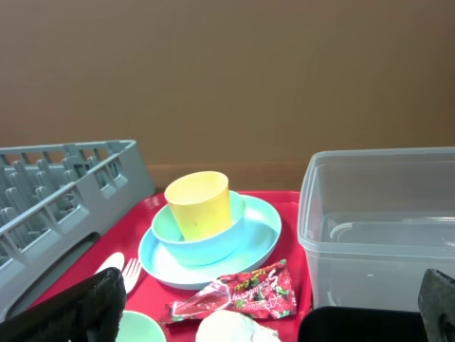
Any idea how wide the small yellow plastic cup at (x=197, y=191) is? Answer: Roughly 64 millimetres.
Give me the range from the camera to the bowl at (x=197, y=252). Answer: Roughly 346 millimetres.
